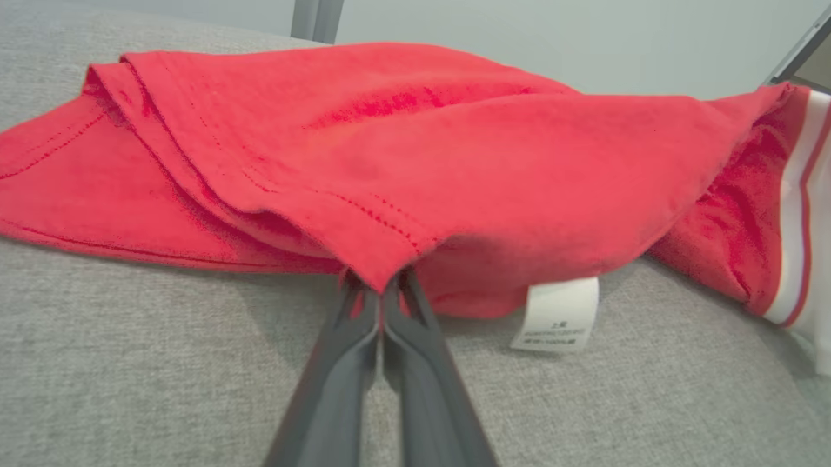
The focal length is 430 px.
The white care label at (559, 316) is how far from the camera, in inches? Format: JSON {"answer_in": 5.5}
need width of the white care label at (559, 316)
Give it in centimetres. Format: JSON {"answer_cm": 2.4}
